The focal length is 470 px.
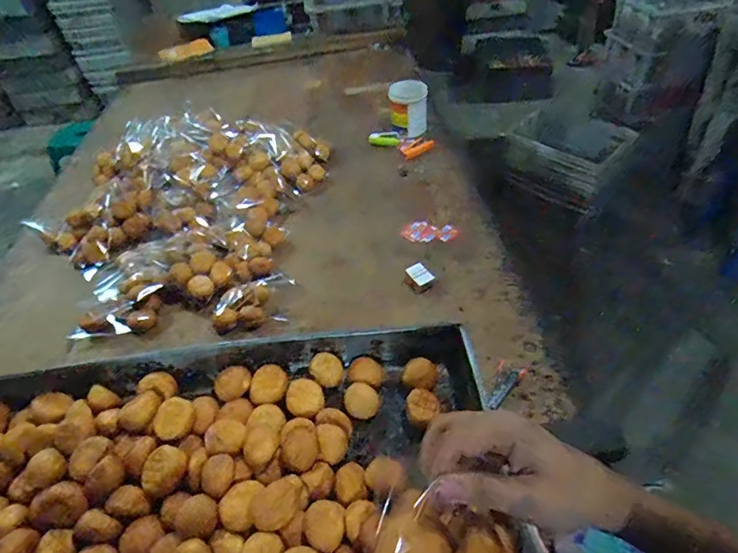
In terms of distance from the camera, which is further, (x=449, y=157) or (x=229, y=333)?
(x=449, y=157)

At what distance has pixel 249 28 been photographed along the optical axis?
1.93 m

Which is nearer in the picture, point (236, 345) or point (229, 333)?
point (236, 345)

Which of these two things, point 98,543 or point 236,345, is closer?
point 98,543

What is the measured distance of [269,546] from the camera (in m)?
0.49

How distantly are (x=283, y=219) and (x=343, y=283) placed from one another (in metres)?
0.26

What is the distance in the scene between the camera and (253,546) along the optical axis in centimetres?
48.7

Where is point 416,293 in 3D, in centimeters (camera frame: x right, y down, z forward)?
(9.6, 3.5, 94.2)

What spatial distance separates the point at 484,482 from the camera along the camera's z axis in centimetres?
31.8

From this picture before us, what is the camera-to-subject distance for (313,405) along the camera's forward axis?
2.051ft

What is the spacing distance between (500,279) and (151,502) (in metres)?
0.72

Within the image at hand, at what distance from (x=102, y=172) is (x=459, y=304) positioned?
1104 millimetres

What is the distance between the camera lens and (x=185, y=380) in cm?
67.5

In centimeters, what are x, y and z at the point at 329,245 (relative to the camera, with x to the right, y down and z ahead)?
(-9.0, -7.0, 105.6)

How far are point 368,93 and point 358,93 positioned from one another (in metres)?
0.04

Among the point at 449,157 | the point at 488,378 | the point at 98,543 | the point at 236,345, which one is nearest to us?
the point at 98,543

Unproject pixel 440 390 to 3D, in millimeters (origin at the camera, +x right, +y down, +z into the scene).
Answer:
(99, 159, 645)

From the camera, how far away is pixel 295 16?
2123 mm

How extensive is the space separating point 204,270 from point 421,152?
65.5 centimetres

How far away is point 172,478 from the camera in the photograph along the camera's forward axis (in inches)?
21.62

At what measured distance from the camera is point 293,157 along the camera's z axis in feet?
4.05

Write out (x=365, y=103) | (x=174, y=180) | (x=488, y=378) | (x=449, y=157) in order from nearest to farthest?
(x=488, y=378), (x=174, y=180), (x=449, y=157), (x=365, y=103)

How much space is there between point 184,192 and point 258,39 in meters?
0.99
